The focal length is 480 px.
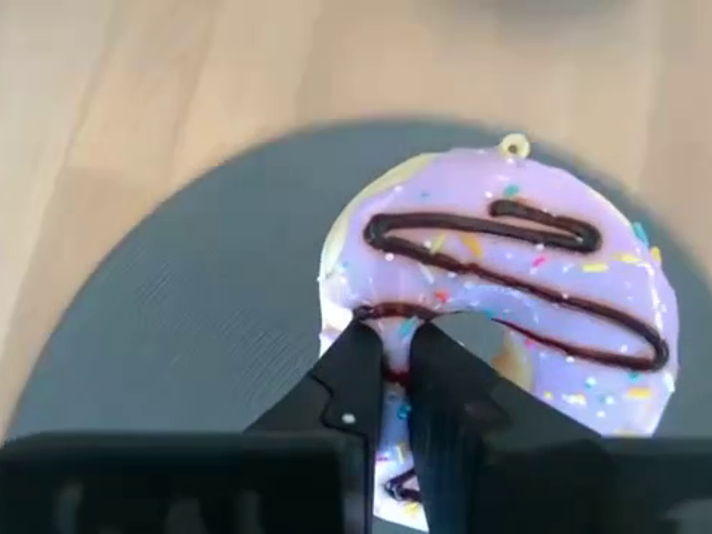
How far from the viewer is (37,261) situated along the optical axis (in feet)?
0.636

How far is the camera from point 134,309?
18.4 centimetres

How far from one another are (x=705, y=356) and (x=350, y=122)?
0.684ft

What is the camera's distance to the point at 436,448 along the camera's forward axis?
0.077 m

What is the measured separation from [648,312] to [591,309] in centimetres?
1.3

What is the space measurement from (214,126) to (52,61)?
0.250 feet

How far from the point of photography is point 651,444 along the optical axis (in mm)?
36

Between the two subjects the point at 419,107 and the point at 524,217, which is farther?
the point at 419,107

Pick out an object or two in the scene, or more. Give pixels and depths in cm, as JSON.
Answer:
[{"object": "pink donut", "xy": [515, 303], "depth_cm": 10.4}]

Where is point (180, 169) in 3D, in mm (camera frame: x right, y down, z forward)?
(-79, -43, 212)

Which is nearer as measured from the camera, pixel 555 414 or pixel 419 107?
pixel 555 414

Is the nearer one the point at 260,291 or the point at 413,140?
the point at 260,291

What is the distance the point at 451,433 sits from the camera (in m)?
0.070

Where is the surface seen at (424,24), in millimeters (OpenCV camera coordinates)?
(35, -124, 247)

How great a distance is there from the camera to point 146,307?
0.185 m

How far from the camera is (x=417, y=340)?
0.091 metres

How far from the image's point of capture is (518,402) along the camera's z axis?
0.221ft

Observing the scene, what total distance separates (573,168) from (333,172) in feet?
0.411
